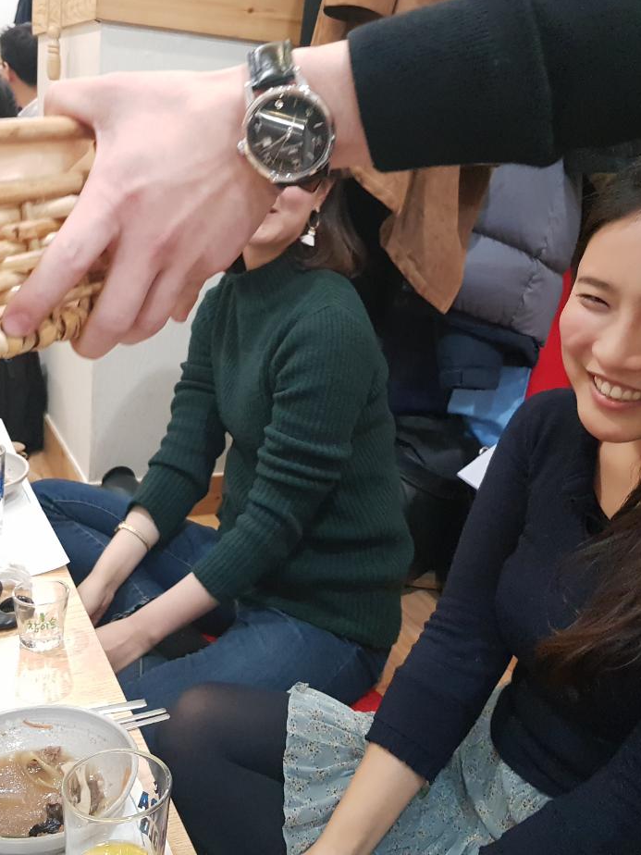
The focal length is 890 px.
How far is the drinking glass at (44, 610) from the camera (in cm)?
86.8
